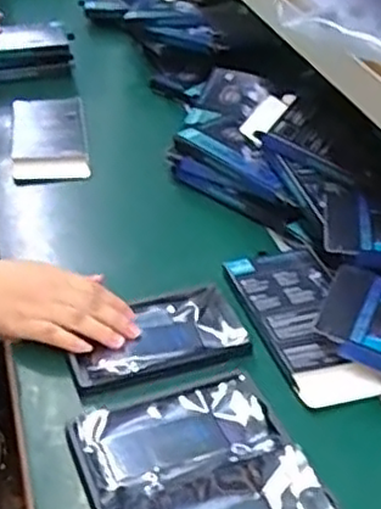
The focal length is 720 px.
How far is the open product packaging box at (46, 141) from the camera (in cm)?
95.4
